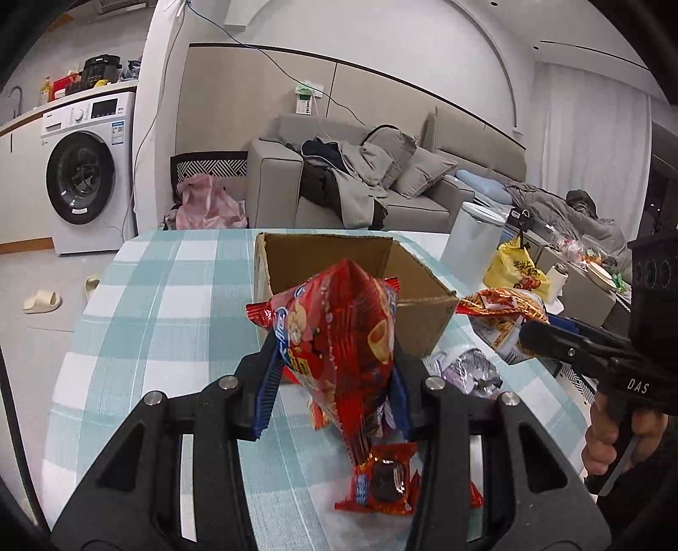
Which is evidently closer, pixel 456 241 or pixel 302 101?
pixel 456 241

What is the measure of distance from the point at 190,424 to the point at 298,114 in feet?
7.378

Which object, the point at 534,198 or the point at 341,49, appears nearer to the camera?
the point at 341,49

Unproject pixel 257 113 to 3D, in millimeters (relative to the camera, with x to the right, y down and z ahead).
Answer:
(-618, -1263, 1827)

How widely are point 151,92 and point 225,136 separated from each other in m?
0.879

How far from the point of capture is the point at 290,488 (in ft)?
0.694

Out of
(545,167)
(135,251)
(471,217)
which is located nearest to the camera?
(135,251)

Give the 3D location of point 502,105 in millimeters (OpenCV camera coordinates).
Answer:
(2386, -2260, 2552)

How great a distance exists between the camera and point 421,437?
0.064m

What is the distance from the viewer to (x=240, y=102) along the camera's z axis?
67.89 inches

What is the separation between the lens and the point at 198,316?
416 millimetres

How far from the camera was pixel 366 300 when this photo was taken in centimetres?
8.3

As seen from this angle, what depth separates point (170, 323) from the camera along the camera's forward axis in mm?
384

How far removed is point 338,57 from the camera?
1733mm

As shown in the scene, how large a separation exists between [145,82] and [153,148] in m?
0.458

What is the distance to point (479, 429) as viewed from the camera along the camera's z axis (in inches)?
2.37

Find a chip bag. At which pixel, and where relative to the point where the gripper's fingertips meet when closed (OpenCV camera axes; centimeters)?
(339, 339), offset (0.3, -1.1, -4.8)

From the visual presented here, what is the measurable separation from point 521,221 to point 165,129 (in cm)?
240.1
